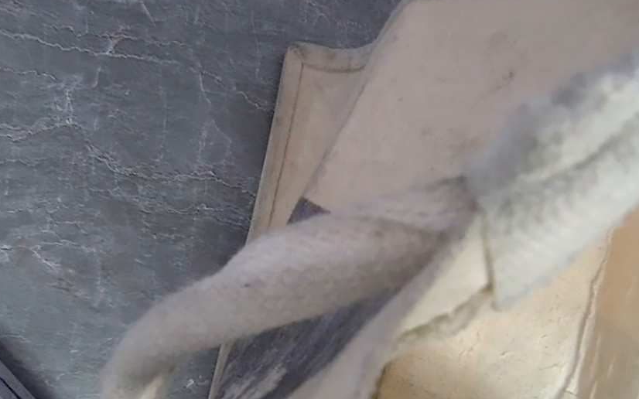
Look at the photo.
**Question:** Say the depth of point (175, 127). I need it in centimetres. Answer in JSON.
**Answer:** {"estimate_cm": 32.0}

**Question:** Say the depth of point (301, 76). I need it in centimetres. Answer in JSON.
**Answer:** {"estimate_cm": 34.9}

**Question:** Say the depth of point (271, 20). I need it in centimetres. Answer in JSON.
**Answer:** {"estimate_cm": 34.5}

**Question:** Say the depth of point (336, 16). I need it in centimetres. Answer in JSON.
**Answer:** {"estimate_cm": 36.2}

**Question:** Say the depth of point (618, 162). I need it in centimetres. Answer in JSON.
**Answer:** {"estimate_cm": 6.9}

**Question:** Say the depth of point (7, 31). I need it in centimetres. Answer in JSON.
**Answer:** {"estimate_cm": 28.9}

